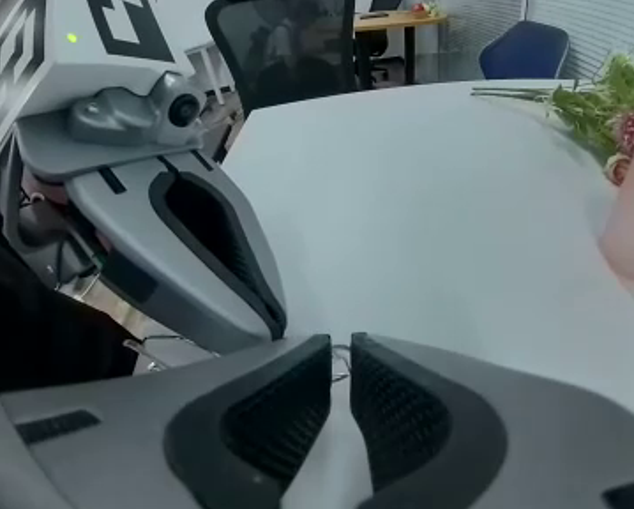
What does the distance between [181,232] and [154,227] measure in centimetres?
1.1

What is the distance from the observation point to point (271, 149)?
14.01 inches

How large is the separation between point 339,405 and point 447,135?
1.045ft

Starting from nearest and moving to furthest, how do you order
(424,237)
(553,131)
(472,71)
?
(424,237) < (553,131) < (472,71)

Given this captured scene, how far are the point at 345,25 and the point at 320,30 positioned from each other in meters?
0.090

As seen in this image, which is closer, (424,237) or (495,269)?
(495,269)

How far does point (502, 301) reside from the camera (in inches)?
6.36

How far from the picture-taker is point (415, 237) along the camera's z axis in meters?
0.212

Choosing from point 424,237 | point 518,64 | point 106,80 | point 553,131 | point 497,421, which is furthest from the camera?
point 518,64

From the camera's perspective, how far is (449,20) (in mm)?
1320

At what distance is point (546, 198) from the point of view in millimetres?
200

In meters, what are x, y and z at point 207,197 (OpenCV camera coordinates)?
(-0.059, -0.029, 0.136)

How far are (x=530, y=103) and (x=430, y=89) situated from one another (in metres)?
0.179

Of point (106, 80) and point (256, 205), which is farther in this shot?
point (256, 205)

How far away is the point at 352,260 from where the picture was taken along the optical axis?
8.39 inches

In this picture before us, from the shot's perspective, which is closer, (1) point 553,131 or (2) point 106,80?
(2) point 106,80

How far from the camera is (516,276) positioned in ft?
0.552

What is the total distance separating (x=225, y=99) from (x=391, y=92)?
10.164ft

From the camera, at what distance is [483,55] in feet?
2.675

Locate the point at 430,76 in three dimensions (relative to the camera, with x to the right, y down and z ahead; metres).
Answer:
(1.019, -1.585, 1.948)

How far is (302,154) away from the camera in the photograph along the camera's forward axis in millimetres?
328

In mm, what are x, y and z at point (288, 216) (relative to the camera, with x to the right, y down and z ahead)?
(-28, -37, 261)

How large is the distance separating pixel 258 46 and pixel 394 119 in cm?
73.4
